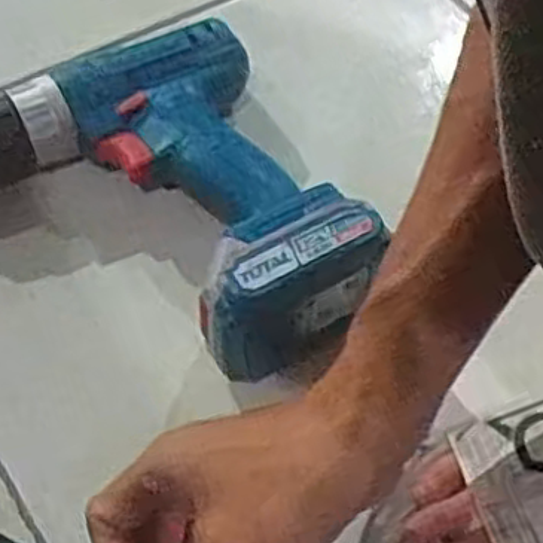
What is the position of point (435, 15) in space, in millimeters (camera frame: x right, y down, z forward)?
(107, -167, 614)

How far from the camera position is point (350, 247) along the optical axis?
1.407 feet

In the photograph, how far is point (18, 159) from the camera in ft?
1.68

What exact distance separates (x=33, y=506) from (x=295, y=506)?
147mm

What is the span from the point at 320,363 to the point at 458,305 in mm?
122

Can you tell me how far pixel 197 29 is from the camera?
538 millimetres

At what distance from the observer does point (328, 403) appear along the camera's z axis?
354 mm

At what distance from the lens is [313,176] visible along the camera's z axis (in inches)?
21.72

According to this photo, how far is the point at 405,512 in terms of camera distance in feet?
1.38

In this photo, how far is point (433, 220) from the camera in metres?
0.35

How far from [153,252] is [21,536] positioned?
0.16 m

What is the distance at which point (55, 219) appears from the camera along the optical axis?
20.11 inches

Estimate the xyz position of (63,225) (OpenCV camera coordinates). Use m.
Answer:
(-0.114, -0.025, 0.510)

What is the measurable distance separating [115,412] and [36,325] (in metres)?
0.07

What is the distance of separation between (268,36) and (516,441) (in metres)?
0.32

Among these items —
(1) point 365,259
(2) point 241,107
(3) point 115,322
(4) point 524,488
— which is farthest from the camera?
(2) point 241,107

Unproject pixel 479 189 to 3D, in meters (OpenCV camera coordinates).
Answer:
(0.076, -0.030, 0.342)

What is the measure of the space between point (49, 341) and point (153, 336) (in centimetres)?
5.3

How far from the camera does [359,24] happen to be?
619 mm

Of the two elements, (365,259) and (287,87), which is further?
(287,87)

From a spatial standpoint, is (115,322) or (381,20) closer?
(115,322)

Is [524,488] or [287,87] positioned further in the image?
[287,87]

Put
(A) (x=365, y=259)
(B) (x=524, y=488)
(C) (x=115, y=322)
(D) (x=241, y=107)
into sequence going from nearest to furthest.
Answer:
1. (B) (x=524, y=488)
2. (A) (x=365, y=259)
3. (C) (x=115, y=322)
4. (D) (x=241, y=107)
